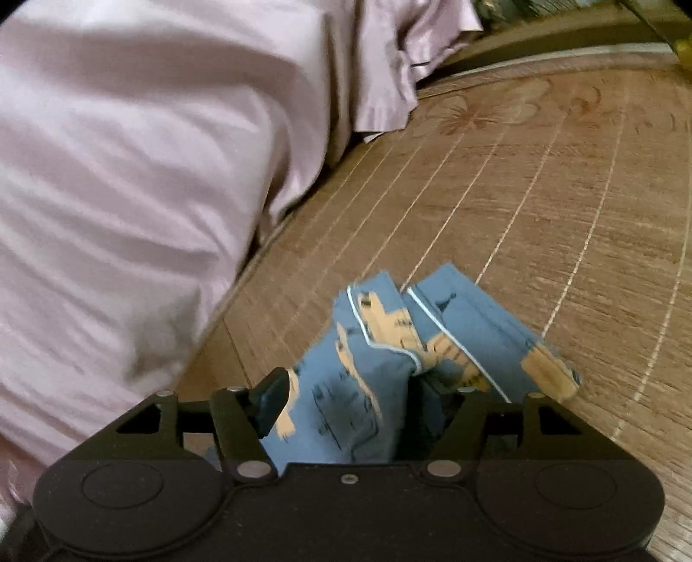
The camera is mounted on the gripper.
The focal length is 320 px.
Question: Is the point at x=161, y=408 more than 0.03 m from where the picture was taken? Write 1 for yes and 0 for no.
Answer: 1

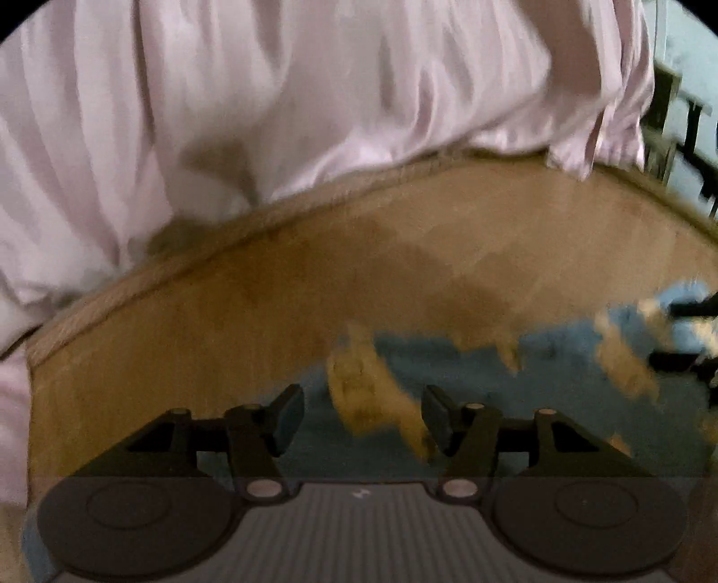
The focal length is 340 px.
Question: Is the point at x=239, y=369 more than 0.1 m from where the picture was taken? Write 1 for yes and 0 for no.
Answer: 1

